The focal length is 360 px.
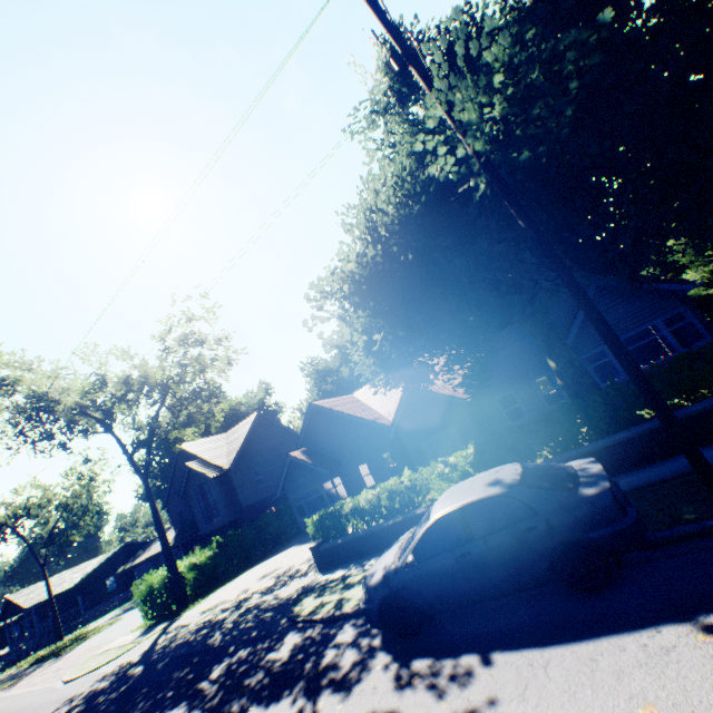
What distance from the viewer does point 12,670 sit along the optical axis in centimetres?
3092

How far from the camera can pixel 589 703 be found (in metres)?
3.37

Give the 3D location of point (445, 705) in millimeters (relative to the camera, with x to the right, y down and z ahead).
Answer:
(1038, 4095, 4180)

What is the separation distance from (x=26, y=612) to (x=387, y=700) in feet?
190

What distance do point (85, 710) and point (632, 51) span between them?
2124cm

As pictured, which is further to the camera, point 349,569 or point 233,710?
point 349,569

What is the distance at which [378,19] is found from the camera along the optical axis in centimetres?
793

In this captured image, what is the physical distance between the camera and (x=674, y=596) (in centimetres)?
412

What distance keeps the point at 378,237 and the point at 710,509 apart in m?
8.71

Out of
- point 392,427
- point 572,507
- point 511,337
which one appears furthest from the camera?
point 392,427

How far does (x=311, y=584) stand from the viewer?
37.6 ft

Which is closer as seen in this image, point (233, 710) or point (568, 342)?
point (233, 710)

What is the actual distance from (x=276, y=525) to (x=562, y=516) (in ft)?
83.8

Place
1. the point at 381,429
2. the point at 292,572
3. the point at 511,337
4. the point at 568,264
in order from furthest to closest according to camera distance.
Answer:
the point at 381,429, the point at 511,337, the point at 292,572, the point at 568,264

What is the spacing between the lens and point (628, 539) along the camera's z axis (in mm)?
4734

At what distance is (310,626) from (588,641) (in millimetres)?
6475

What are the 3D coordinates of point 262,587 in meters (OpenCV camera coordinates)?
(-3.94, 9.67, 14.91)

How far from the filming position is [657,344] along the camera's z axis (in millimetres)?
23328

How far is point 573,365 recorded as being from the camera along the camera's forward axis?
10930 mm

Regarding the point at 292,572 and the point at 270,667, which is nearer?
the point at 270,667

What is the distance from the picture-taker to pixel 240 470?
30719 mm

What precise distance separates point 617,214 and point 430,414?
1260 centimetres

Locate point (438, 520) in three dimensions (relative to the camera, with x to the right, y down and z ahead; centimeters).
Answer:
(138, 276, 599)
